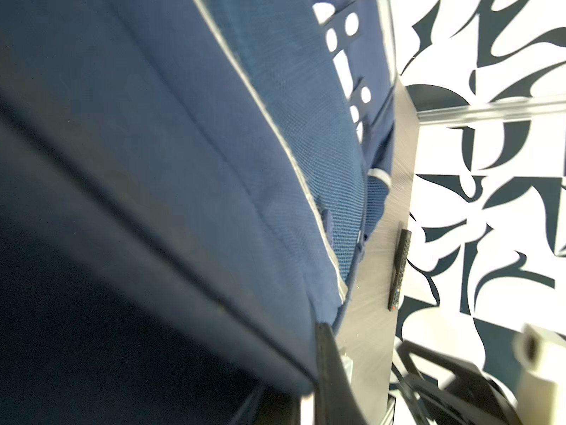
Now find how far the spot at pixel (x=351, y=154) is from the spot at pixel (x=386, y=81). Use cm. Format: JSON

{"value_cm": 12.4}

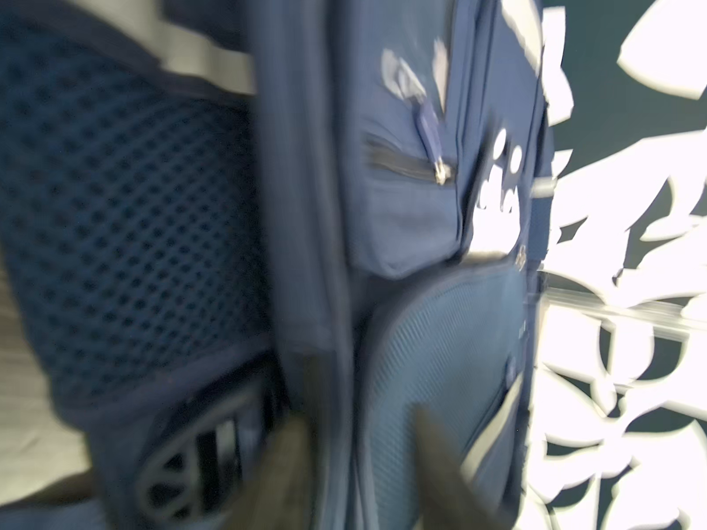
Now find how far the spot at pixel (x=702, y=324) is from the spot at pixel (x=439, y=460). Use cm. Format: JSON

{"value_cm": 85.7}

